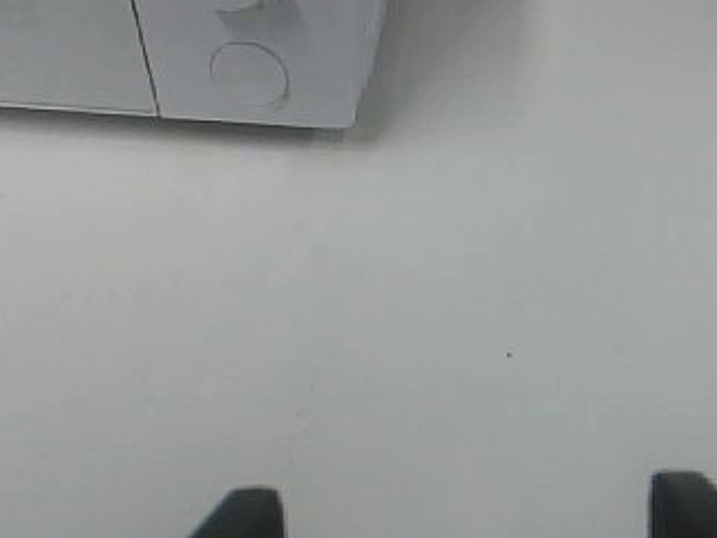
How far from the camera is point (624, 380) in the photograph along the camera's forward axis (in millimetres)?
435

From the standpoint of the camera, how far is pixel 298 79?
0.508m

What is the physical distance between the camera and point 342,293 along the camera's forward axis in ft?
1.556

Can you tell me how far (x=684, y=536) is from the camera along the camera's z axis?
111mm

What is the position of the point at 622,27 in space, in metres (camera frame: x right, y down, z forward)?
(0.142, -0.131, 0.595)

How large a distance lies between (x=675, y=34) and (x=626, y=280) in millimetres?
185

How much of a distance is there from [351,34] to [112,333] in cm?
16.2

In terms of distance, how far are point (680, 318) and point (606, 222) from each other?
0.203 ft

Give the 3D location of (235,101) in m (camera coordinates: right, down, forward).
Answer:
(-0.056, -0.077, 0.522)

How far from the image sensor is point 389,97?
1.850 ft

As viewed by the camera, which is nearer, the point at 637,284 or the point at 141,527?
the point at 141,527

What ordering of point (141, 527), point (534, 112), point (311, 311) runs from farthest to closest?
point (534, 112)
point (311, 311)
point (141, 527)

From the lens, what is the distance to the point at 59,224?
20.07 inches

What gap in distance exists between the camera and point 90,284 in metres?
0.485

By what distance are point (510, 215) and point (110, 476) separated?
0.673 feet

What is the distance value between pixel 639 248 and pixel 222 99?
20.2cm

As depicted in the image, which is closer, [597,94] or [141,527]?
[141,527]

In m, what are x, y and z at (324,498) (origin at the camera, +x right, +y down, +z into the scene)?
(-0.012, 0.083, 0.407)

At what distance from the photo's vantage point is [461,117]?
0.551 metres

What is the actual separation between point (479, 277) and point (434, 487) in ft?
0.347

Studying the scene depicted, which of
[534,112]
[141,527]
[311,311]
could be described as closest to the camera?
[141,527]

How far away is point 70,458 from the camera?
0.424m
